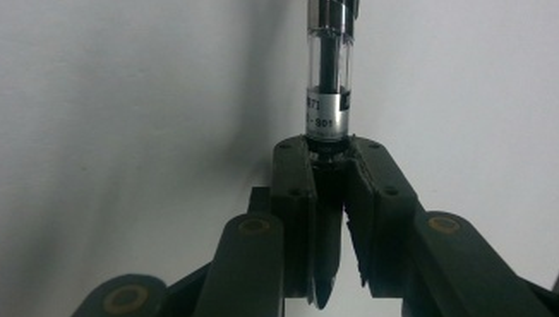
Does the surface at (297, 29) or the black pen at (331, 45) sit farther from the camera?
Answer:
surface at (297, 29)
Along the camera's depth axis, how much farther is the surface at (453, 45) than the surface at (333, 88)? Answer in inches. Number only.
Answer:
2.5
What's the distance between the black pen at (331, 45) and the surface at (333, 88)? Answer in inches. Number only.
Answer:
0.4
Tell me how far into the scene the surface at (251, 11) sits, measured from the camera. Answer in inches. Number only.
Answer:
4.0
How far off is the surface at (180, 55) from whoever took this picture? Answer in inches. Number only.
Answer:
3.8
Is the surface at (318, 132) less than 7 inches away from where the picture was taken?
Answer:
yes
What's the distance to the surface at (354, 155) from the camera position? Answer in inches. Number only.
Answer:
3.6
